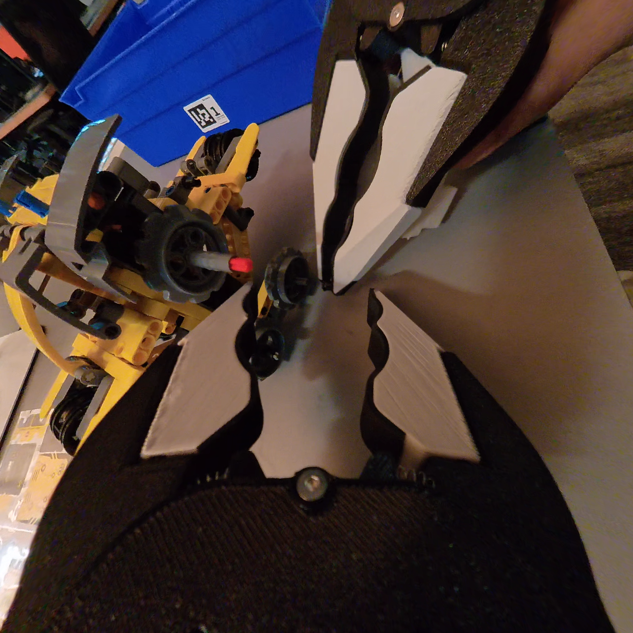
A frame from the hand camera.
| the grey table at (496, 307) depth from viewpoint | 137 mm |
| depth to the surface at (570, 140) | 881 mm |
| the printed booklet at (19, 463) depth | 252 mm |
| viewer distance to the surface at (537, 114) | 104 mm |
| estimated depth of the blue bin at (204, 68) | 249 mm |
| true distance the surface at (257, 424) to the surface at (537, 114) | 153 mm |
| distance camera to the surface at (209, 12) | 210 mm |
